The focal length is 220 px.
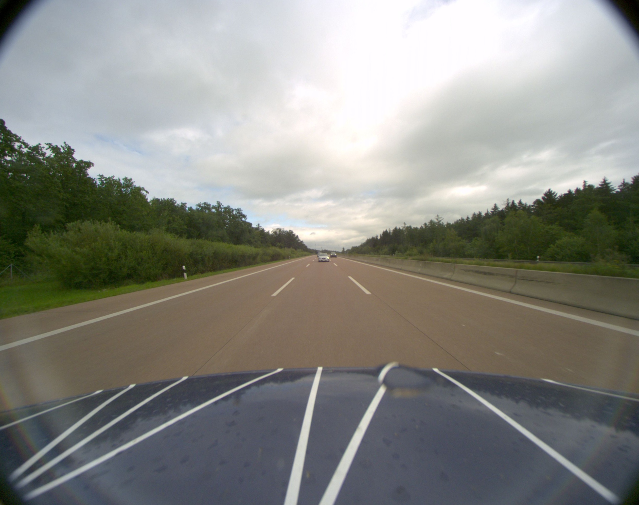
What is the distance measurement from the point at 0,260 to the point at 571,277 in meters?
38.0

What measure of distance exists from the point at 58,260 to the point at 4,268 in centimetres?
1483

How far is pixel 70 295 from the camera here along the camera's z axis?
1255 cm

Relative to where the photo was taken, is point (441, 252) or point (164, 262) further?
point (441, 252)

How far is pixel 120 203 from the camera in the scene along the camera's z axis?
132 feet

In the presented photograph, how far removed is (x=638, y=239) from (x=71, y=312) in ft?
172

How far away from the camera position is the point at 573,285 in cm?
579

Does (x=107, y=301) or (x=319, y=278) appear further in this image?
(x=319, y=278)

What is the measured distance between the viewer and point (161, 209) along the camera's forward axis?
51.1m

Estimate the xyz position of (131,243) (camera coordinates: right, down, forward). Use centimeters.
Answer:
(-1401, -82, 1663)

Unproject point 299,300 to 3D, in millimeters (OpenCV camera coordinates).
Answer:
(-740, 1609, 8005)

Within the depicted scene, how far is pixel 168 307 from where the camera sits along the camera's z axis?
24.7ft

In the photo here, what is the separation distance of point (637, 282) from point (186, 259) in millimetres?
24480

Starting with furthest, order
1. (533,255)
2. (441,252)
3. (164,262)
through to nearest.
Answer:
1. (441,252)
2. (533,255)
3. (164,262)

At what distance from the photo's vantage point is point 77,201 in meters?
33.6

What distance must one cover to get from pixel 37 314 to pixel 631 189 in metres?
127

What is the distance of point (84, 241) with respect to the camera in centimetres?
1449

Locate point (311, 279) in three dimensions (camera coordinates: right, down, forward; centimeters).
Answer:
(-60, 152, 1406)

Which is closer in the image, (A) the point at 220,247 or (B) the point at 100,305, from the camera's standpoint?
(B) the point at 100,305

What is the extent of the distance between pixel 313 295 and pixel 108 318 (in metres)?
6.18

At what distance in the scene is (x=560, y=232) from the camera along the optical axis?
4176 cm

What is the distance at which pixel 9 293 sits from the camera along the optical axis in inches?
564

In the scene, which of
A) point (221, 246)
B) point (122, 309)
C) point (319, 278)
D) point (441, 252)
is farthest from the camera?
point (441, 252)
